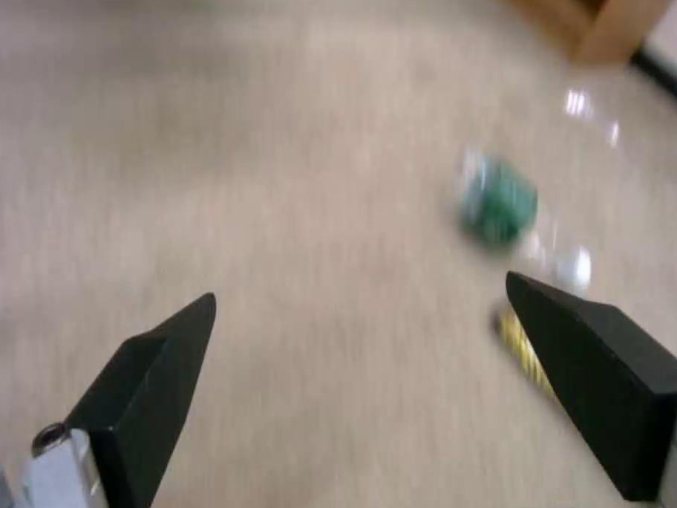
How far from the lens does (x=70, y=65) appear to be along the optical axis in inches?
14.62

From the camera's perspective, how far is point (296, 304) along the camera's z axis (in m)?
0.310

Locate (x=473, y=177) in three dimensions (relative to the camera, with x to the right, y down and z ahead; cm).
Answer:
(14.7, -6.3, 40.2)

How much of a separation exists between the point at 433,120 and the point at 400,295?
27.9 centimetres

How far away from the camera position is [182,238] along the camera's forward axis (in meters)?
0.307

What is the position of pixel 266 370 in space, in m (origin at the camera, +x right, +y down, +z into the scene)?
(-0.053, 0.065, 0.272)

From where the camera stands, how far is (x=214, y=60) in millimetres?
454

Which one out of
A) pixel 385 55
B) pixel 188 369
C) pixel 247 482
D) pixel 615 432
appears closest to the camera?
pixel 615 432

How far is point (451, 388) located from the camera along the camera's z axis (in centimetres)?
31.5

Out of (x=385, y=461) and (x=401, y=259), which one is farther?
(x=401, y=259)

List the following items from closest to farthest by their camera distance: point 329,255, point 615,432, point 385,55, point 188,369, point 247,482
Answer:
point 615,432, point 188,369, point 247,482, point 329,255, point 385,55

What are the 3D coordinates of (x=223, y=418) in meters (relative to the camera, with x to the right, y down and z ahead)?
(-0.077, 0.083, 0.246)

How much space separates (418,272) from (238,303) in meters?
0.180

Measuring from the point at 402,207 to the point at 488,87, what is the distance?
1.231ft

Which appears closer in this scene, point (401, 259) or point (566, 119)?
point (401, 259)

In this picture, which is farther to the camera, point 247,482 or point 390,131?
point 390,131

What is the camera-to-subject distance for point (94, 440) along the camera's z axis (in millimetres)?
70

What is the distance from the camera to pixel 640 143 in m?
0.759

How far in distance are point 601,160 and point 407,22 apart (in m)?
0.405

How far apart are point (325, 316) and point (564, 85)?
770mm

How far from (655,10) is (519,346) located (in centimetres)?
96.9

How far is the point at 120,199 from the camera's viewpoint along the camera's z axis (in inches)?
12.16

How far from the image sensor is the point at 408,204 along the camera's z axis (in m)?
0.425
